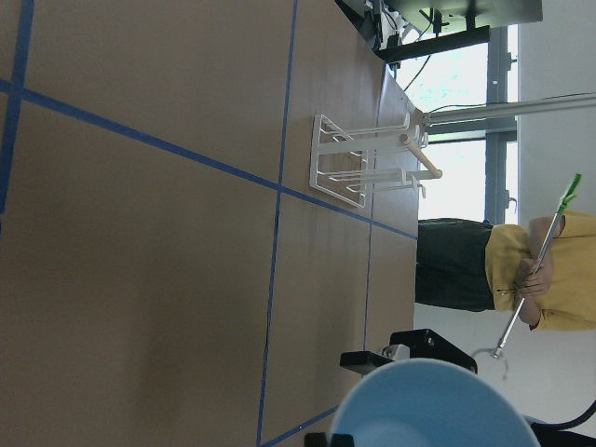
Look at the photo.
Question: how far away is point column 105, row 302 from point column 194, row 397
Report lengths in centimeters.
Answer: My estimate is 18.2 cm.

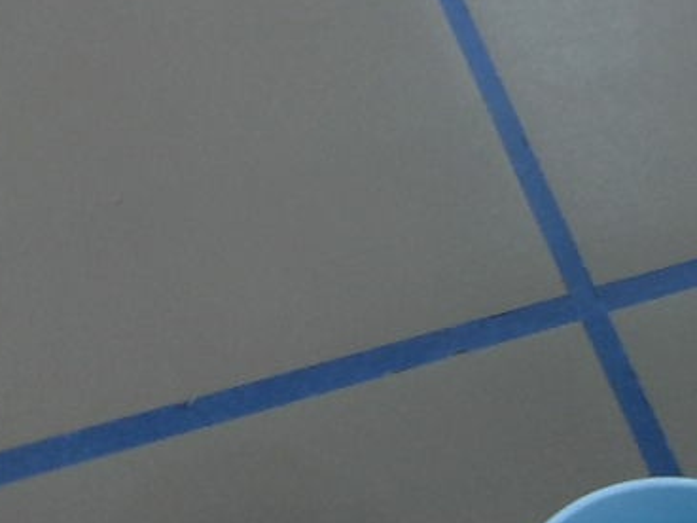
Question: how far away is point column 557, row 184 from point column 675, row 461
Report lengths in centimeters.
Answer: My estimate is 11.7 cm.

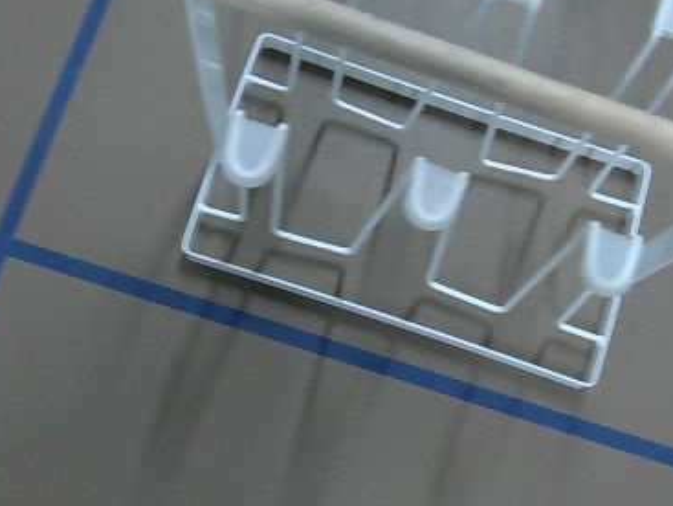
Question: how far away is point column 228, row 459 from point column 422, row 65
Report lengths in centimeters.
Answer: My estimate is 23.3 cm.

